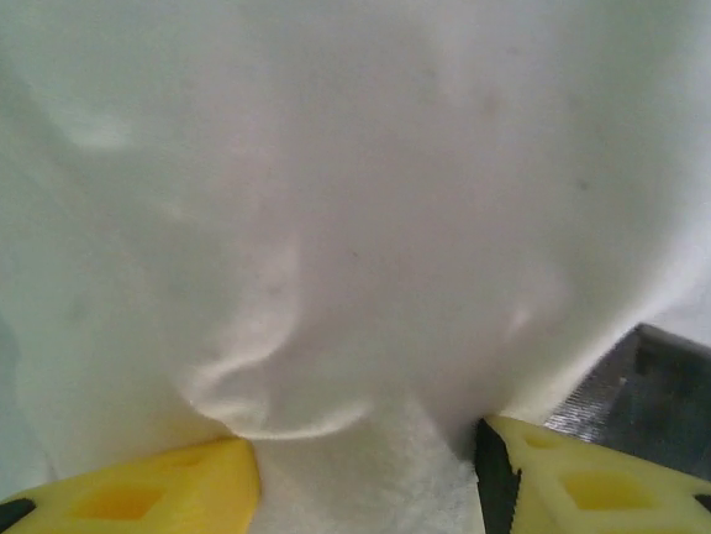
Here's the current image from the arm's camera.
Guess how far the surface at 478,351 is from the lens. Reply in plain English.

Measured from the camera, the surface at 478,351 is 9.0 centimetres away.

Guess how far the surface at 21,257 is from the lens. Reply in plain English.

Measured from the camera, the surface at 21,257 is 8.3 centimetres away.

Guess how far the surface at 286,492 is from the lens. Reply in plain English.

Measured from the camera, the surface at 286,492 is 9.5 centimetres away.

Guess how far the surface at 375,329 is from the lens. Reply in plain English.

Measured from the camera, the surface at 375,329 is 8.8 centimetres away.

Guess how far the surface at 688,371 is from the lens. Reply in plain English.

Measured from the camera, the surface at 688,371 is 9.3 centimetres away.

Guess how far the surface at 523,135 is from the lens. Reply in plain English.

Measured from the camera, the surface at 523,135 is 8.1 centimetres away.

